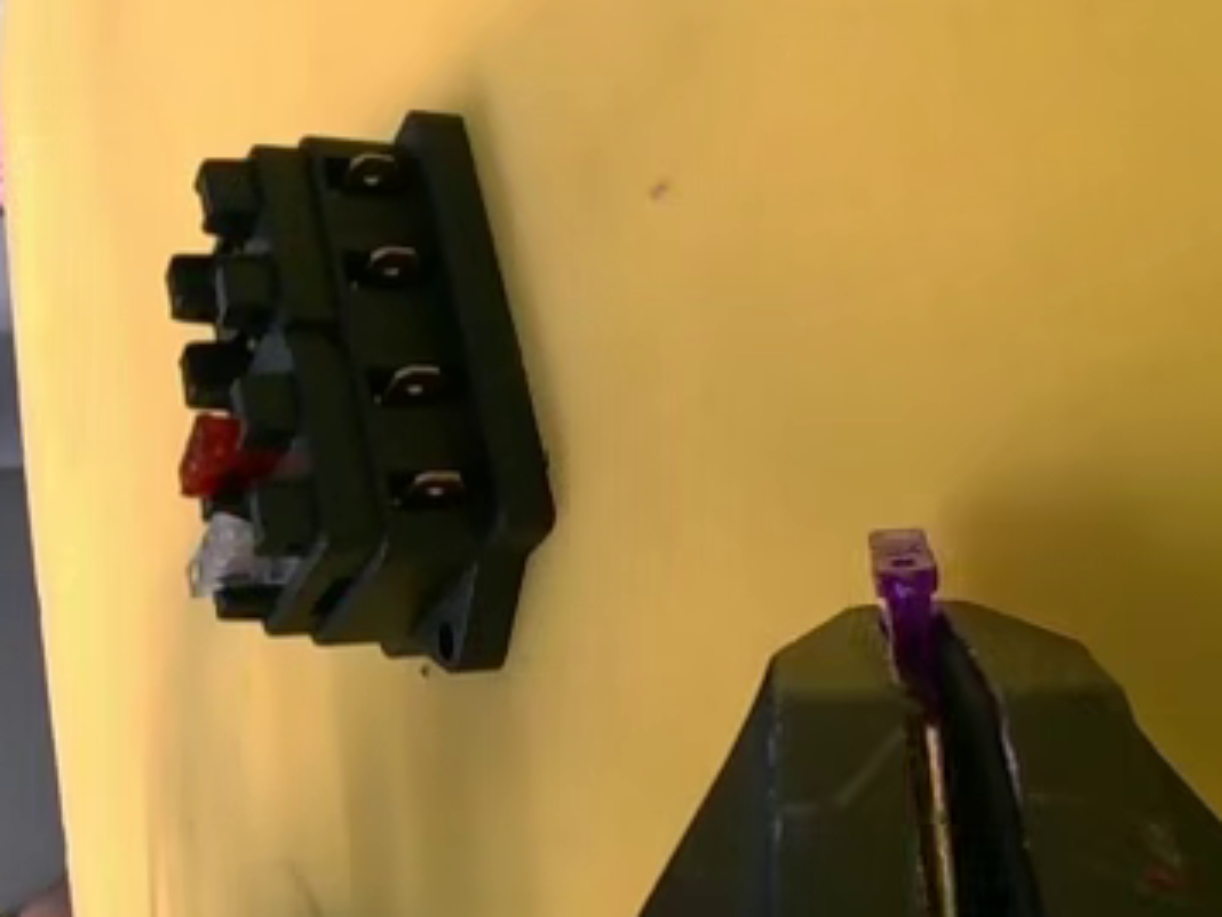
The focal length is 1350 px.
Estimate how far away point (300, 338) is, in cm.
17.6
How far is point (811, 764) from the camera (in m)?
0.071
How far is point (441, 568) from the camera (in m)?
0.178
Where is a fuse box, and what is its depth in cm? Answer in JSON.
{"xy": [362, 400], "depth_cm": 17.5}
